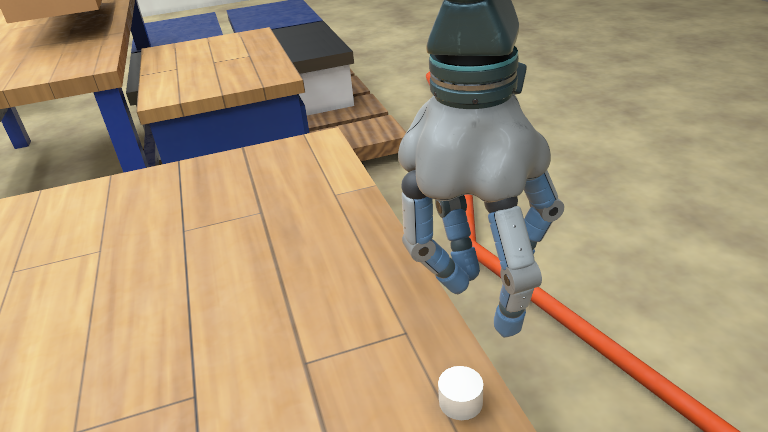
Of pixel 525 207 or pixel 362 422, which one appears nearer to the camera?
pixel 362 422

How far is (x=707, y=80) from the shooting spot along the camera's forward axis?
122.73 inches

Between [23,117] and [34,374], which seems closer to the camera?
[34,374]

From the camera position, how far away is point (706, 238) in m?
2.005

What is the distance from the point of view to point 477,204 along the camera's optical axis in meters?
2.296

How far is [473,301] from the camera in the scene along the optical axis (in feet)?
6.028

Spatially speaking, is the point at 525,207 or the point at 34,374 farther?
the point at 525,207

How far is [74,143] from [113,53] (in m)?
1.490

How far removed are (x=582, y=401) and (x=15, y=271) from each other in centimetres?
129.6

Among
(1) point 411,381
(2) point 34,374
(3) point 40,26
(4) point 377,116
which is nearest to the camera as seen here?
(1) point 411,381

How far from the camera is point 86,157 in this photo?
2.941 metres

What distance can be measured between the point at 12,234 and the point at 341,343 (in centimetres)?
60.7

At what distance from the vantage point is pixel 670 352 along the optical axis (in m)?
1.605

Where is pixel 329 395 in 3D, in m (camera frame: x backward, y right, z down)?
(-0.606, -0.057, 0.187)

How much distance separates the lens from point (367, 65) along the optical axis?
3747 millimetres

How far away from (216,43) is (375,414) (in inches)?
72.90

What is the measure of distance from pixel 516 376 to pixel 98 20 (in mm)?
1986

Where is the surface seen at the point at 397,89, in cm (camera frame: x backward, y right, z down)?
(-336.5, 7.8, -73.4)

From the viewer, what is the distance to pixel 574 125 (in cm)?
280.1

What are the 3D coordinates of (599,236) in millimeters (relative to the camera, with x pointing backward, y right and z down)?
(-2063, 766, 73)

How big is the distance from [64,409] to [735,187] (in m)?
2.381

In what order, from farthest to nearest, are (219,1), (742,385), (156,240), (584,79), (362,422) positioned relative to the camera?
(219,1) > (584,79) > (742,385) > (156,240) > (362,422)

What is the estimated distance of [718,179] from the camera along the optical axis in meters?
2.307
